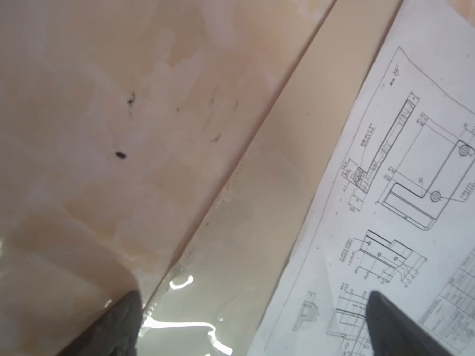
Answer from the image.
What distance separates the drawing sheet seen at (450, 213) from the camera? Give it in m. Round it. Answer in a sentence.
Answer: The depth is 0.17 m.
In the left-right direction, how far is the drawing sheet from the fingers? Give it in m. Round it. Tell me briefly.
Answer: From here, 0.15 m to the right.
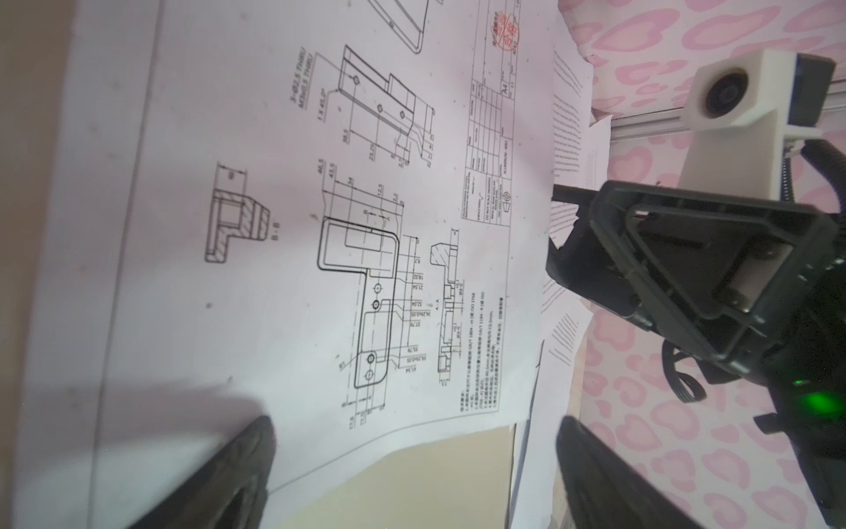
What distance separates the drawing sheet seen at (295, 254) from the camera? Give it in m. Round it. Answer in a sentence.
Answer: The depth is 0.10 m.
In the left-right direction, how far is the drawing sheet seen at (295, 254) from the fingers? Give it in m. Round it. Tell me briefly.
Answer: From here, 0.04 m to the left.
